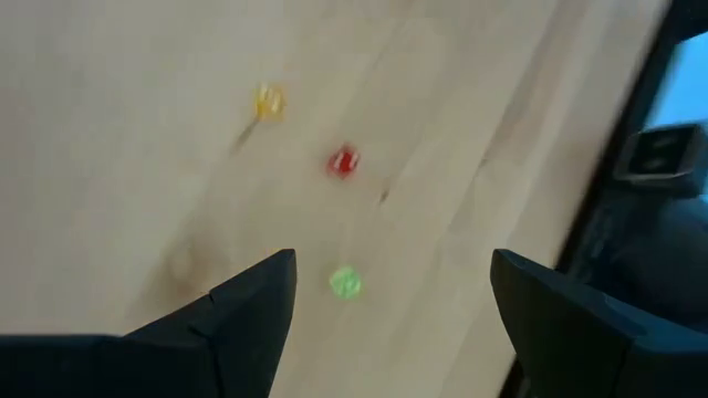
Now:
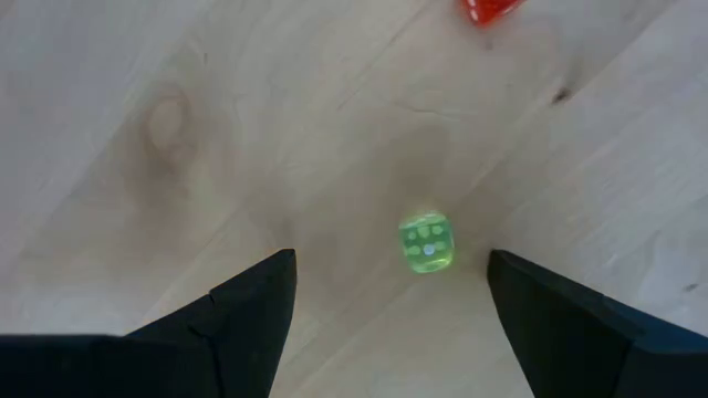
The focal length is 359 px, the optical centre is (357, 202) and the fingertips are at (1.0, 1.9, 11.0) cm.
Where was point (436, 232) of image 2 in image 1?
[349, 274]
